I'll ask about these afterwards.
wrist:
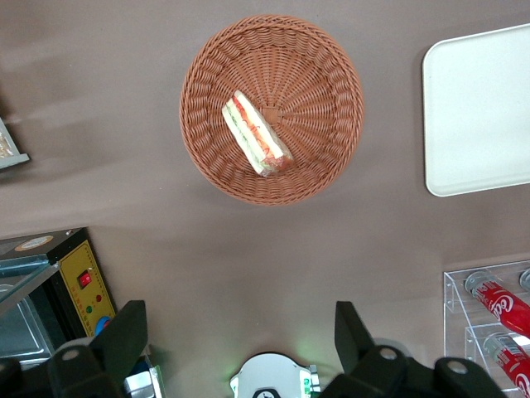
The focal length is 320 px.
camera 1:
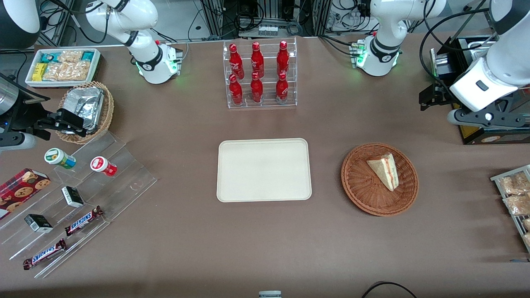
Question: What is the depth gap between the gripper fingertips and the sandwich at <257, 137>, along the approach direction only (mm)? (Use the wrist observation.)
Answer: 331 millimeters from the fingertips.

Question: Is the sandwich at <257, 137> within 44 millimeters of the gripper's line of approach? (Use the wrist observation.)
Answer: no

